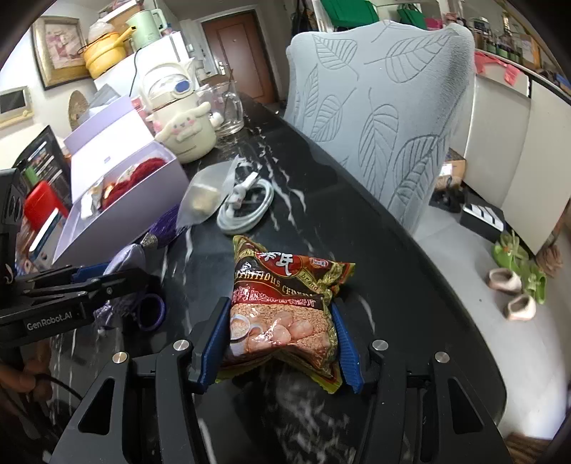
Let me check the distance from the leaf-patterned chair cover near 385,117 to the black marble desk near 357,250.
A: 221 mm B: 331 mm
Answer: A
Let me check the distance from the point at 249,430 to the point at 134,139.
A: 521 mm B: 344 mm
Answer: A
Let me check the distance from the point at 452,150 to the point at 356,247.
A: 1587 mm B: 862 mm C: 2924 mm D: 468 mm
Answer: A
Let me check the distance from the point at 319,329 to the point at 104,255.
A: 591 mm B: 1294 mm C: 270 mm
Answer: C
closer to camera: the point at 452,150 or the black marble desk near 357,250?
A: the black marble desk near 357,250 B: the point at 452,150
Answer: A
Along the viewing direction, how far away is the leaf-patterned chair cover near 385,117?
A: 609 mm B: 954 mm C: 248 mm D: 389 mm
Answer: C
